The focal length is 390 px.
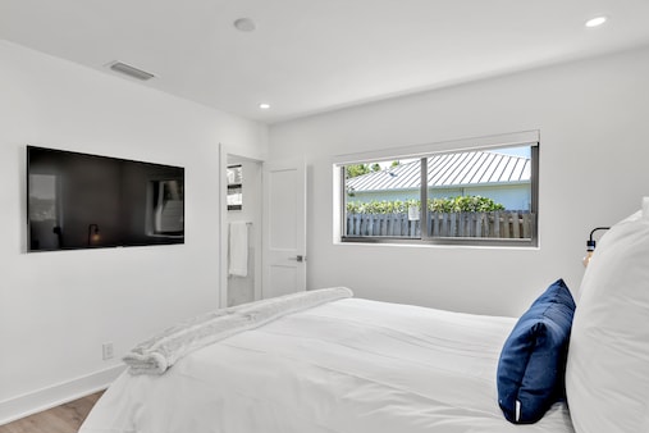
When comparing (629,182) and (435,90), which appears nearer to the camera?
(629,182)

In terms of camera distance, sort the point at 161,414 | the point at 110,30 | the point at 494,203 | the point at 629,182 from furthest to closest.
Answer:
the point at 494,203 → the point at 629,182 → the point at 110,30 → the point at 161,414

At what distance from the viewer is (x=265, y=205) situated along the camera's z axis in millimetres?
4506

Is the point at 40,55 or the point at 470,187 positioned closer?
the point at 40,55

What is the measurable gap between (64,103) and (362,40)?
7.22ft

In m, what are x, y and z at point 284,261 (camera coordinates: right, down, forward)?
(-0.45, 0.51, 4.35)

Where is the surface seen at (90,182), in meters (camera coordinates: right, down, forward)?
(-1.80, -0.26, 2.88)

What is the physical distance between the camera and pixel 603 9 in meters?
2.37

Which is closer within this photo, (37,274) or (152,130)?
(37,274)

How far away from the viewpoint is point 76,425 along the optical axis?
2.41 metres

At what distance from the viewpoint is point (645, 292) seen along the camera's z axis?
3.11 feet

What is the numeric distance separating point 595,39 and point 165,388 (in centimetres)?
327

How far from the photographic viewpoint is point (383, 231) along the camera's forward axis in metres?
4.08

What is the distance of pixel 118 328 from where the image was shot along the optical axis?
3102mm

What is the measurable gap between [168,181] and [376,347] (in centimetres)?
259

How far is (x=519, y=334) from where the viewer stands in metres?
1.22

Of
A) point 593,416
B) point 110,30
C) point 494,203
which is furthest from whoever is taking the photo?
point 494,203

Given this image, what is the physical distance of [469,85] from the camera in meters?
3.50

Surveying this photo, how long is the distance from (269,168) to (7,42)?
8.34ft

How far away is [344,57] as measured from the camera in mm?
2893

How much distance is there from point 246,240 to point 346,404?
12.5 feet

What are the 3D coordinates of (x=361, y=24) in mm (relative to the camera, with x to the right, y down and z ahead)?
(220, -1172, 2439)

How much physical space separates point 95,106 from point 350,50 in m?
2.01
